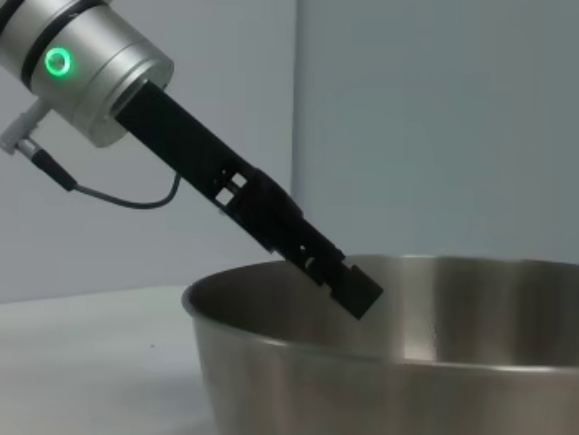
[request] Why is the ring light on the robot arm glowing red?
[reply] It's glowing green, not red.
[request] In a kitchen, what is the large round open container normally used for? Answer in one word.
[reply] Mixing
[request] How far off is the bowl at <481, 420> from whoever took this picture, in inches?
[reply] Approximately 11.8 in.
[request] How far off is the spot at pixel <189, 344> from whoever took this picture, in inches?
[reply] Approximately 28.1 in.
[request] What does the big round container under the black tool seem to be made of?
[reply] It seems to be made of stainless steel.
